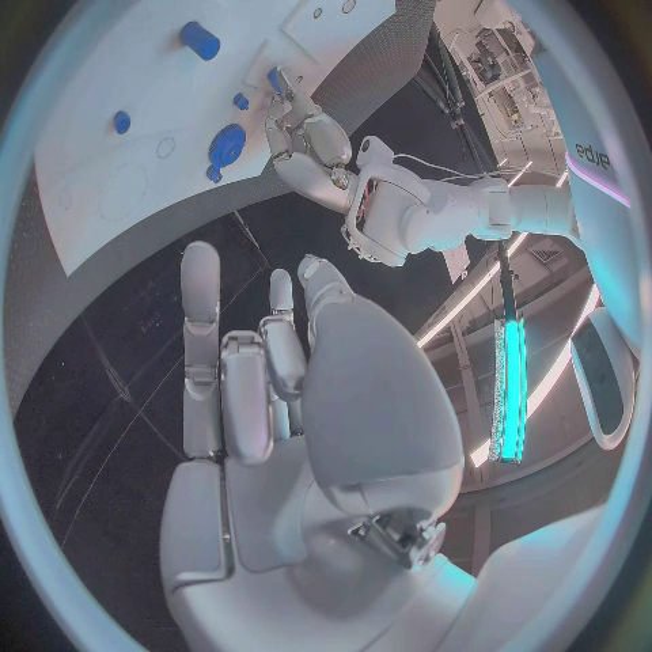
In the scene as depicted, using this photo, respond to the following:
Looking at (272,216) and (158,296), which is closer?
(158,296)

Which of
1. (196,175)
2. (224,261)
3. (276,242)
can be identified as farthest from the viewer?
(276,242)

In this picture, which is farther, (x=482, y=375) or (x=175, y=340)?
(x=482, y=375)

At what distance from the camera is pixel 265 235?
1.02 m

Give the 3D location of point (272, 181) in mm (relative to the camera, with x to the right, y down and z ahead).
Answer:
(-136, -334, 453)

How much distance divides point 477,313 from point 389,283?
2.76m

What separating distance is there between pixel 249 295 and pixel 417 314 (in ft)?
3.55

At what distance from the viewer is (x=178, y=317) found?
25.73 inches

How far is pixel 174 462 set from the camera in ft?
1.69

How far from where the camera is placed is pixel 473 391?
1.73 metres

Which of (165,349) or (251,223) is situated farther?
(251,223)

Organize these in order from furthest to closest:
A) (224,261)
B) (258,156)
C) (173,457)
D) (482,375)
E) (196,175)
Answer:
(482,375) → (224,261) → (173,457) → (258,156) → (196,175)

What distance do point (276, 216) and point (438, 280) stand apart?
1089mm

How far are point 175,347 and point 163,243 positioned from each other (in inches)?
20.86

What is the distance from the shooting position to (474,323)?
2567mm

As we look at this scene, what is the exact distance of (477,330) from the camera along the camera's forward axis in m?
2.30

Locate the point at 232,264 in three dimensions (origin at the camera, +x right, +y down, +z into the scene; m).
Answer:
(-0.459, -0.264, 0.883)

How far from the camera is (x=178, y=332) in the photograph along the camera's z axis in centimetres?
64.7

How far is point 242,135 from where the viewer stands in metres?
0.20

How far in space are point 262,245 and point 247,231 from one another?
0.11 metres

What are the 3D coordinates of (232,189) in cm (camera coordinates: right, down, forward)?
(-19.0, -24.1, 33.2)

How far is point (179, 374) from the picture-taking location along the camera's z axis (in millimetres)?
632

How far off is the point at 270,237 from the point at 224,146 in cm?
87.0
